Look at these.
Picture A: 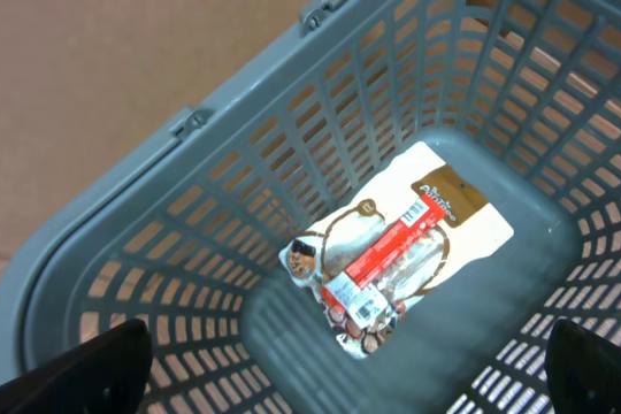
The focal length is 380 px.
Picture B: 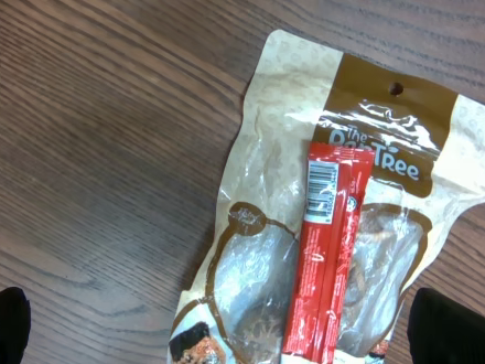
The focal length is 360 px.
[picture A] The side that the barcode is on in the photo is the right.
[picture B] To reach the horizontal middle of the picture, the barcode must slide left.
